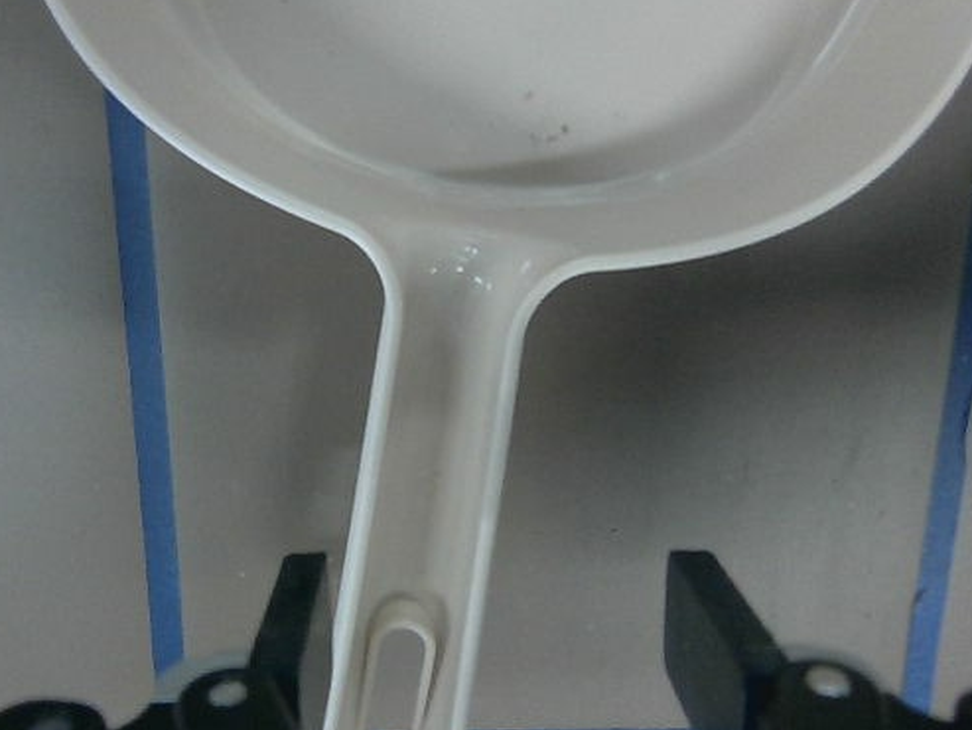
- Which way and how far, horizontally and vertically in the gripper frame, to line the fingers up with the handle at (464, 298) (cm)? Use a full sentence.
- Move the gripper 0.6 centimetres to the left and 4.4 centimetres up.
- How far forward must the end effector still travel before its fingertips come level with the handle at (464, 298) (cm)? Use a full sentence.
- The forward distance from the fingertips along the gripper's pointing direction to the handle at (464, 298) is 4.9 centimetres.
